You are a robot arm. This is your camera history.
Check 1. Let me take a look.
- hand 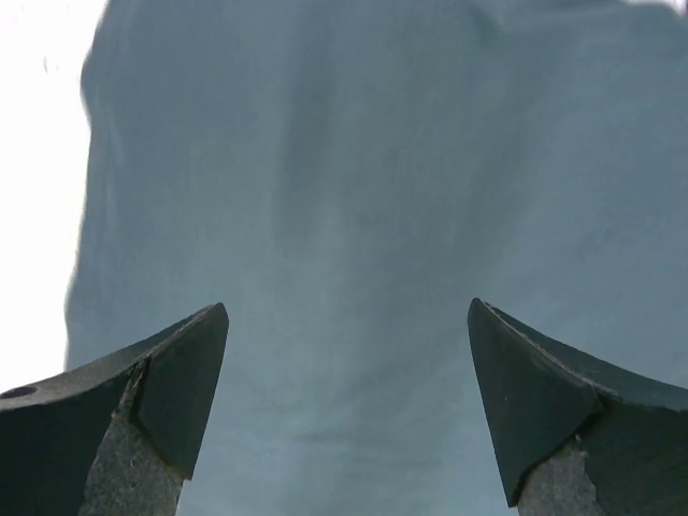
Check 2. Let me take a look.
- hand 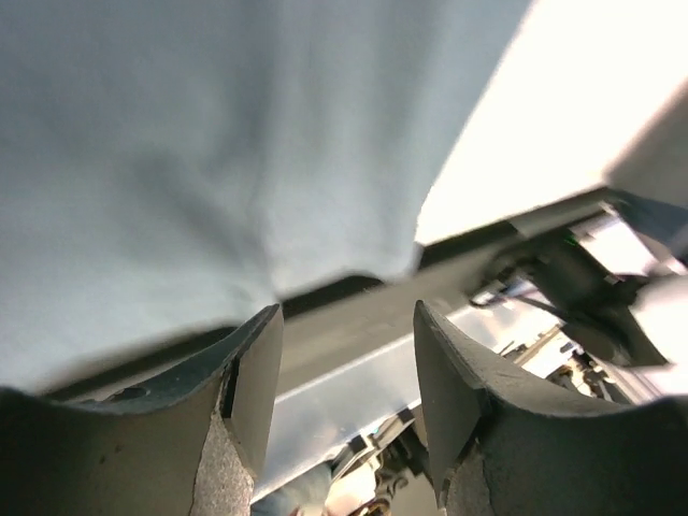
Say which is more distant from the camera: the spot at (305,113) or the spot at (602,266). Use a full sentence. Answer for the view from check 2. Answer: Of the spot at (305,113) and the spot at (602,266), the camera is farther from the spot at (602,266).
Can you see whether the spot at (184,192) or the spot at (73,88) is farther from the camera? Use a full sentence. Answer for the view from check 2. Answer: Given the spot at (184,192) and the spot at (73,88), the farther one from the lens is the spot at (184,192).
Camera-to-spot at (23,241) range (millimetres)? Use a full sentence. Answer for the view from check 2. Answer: The distance between the camera and the spot at (23,241) comes out to 125 millimeters.
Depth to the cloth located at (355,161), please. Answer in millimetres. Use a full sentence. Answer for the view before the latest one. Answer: The photo places the cloth located at (355,161) at a depth of 287 millimeters.
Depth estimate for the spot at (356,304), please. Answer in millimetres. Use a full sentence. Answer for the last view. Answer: Along the camera's viewing axis, the spot at (356,304) is 300 millimeters out.
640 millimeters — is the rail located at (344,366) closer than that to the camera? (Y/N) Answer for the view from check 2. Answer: Y
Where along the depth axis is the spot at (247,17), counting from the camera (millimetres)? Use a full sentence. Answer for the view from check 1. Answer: The spot at (247,17) appears at a camera distance of 265 millimeters.
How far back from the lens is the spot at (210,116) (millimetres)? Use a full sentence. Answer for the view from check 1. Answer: The estimated depth of the spot at (210,116) from the camera is 276 millimeters.
